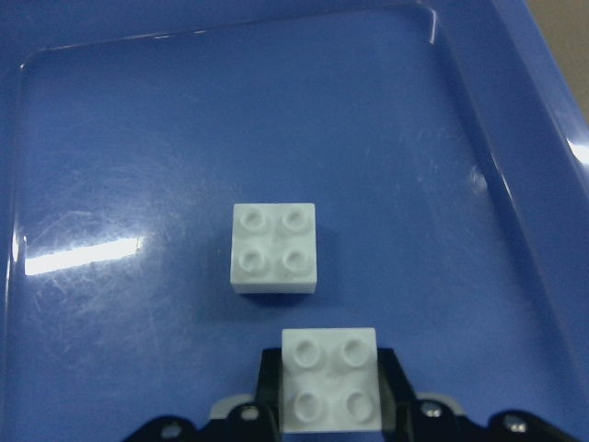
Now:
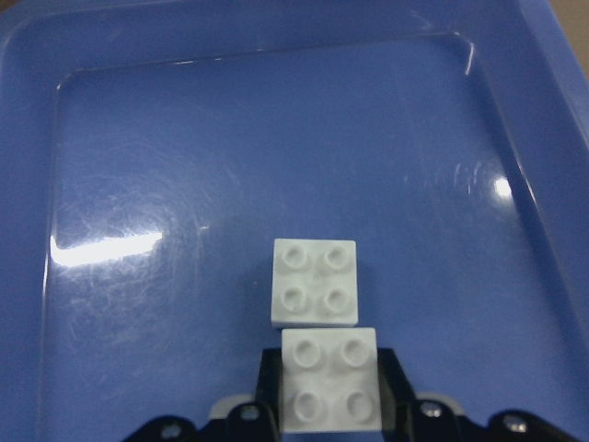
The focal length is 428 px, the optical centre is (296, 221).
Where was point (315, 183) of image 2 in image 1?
[278, 152]
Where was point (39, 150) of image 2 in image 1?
[2, 128]
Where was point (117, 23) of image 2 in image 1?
out of view
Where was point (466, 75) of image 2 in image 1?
[430, 43]
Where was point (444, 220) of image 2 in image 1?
[407, 184]
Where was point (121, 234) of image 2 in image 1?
[85, 208]
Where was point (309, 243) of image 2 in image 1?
[268, 207]
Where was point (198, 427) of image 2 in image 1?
on the gripper
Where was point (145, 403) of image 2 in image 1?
[109, 371]
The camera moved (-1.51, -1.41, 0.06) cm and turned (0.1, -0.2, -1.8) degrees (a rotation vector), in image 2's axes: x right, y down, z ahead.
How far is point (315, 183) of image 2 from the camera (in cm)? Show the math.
In image 1: (278, 152)
Lens distortion: small
Without the rotation = (278, 152) rotated by (-0.1, 0.2, 1.8) degrees = (282, 152)
Shift in x = 282 - 315 = -33 px
Pixels from centre = 282 - 296 = -14 px
Depth = (focal length * move right - pixels from centre * move ahead) / shift = (428 * (-1.51) - (-14) * 0.06) / (-33) = (-646.28 - (-0.84)) / (-33) = -645.44 / (-33) = 19.6 cm
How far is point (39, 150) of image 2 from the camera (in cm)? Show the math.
In image 1: (2, 128)
Lens distortion: small
Without the rotation = (2, 128) rotated by (-0.1, 0.2, 1.8) degrees = (7, 120)
Shift in x = 7 - 39 = -32 px
Pixels from centre = 7 - 296 = -289 px
Depth = (focal length * move right - pixels from centre * move ahead) / shift = (428 * (-1.51) - (-289) * 0.06) / (-32) = (-646.28 - (-17.34)) / (-32) = -628.94 / (-32) = 19.7 cm
